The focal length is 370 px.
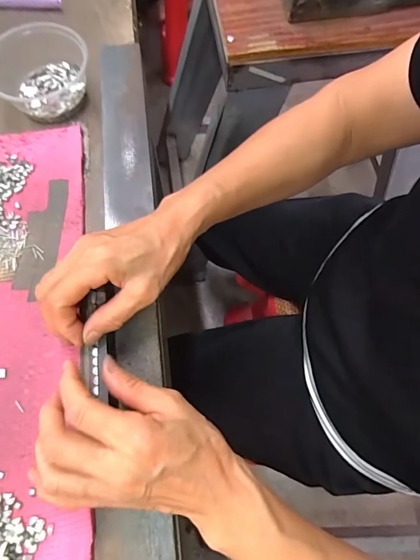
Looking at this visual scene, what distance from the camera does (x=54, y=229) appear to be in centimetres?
34.4

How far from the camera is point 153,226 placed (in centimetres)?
27.7

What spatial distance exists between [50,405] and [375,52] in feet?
1.925

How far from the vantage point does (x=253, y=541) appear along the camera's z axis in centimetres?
25.0

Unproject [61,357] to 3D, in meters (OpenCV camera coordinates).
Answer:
(-0.126, 0.064, 0.310)

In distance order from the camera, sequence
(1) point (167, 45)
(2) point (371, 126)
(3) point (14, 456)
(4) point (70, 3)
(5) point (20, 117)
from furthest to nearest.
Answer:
(1) point (167, 45)
(4) point (70, 3)
(5) point (20, 117)
(2) point (371, 126)
(3) point (14, 456)

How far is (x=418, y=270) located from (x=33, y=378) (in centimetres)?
31.5

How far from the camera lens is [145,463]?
22.9 centimetres

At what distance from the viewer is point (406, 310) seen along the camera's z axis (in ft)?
0.960

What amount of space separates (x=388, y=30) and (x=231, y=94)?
8.95 inches

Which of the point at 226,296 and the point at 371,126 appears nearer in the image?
the point at 371,126

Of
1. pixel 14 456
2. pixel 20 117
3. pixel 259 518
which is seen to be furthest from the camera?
pixel 20 117

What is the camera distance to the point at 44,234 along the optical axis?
34.2cm

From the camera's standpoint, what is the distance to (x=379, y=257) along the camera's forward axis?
35.2 cm

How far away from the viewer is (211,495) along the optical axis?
0.251m

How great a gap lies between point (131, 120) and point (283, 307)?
0.364 metres

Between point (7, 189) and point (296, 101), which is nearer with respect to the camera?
point (7, 189)

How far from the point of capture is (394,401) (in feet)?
0.977

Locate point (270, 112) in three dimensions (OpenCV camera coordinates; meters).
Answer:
(0.098, -0.275, 0.583)

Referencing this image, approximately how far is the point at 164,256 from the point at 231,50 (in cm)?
36.3

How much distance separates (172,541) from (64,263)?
22.0 cm

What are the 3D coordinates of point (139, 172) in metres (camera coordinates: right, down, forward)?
(-0.074, -0.113, 0.371)

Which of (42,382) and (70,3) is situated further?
(70,3)
